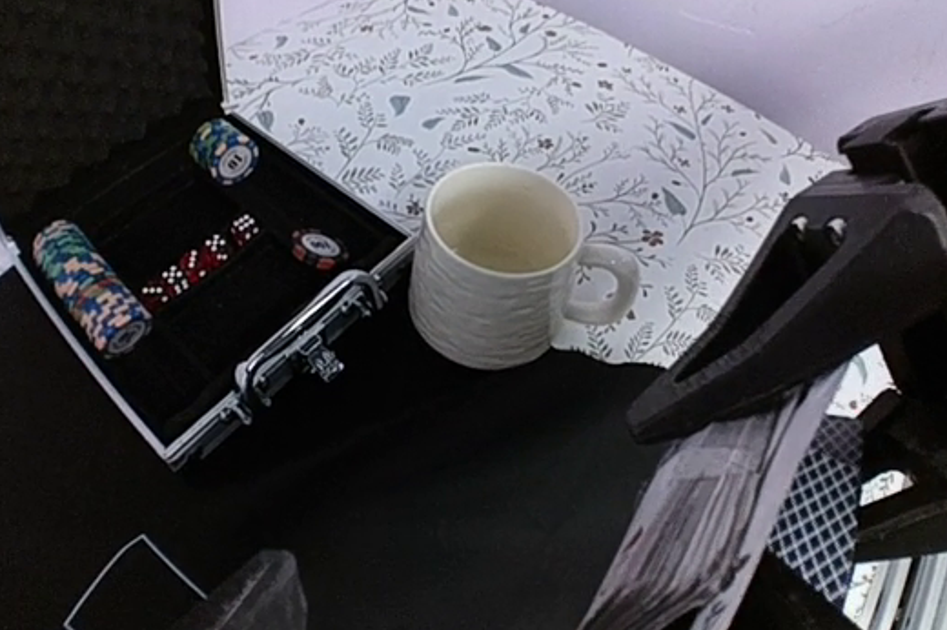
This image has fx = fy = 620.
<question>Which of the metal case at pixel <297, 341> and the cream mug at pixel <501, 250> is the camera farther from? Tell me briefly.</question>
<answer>I think the cream mug.</answer>
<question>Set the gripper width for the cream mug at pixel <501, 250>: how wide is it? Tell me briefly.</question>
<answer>About 115 millimetres.</answer>
